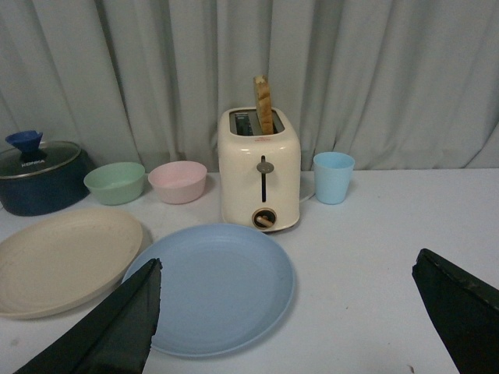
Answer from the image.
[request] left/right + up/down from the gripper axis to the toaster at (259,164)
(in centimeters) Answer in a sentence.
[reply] Aligning the claw with the toaster at (259,164) in the gripper frame takes 0.4 centimeters right and 11.9 centimeters down.
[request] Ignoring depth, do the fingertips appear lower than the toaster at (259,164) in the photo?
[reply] Yes.
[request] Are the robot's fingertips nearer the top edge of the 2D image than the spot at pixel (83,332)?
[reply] Yes.
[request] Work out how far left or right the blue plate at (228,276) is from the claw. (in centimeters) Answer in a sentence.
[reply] The sideways correction needed to align the end effector with the blue plate at (228,276) is 4.0 centimeters left.
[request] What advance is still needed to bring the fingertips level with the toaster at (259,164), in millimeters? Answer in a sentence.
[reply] The forward distance from the fingertips along the tool axis to the toaster at (259,164) is 327 millimeters.
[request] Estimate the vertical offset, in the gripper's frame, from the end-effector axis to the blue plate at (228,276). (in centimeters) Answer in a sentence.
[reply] The gripper's vertical error to the blue plate at (228,276), expressed in its own frame, is 25.5 centimeters down.
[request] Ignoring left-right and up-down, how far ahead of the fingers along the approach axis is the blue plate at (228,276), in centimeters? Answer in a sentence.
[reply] Along the gripper's pointing direction, the blue plate at (228,276) lies ahead of the fingertips by 24.2 centimeters.
